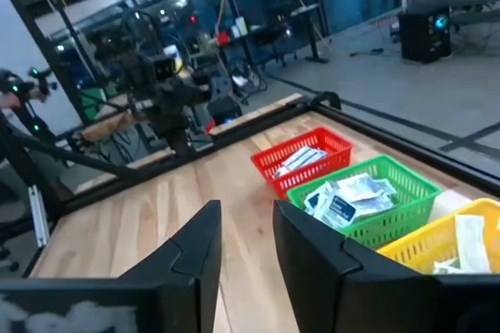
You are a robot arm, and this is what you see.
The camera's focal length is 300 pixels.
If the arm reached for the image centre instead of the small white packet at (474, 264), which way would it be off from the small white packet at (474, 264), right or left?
left
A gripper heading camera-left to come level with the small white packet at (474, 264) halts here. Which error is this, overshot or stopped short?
overshot
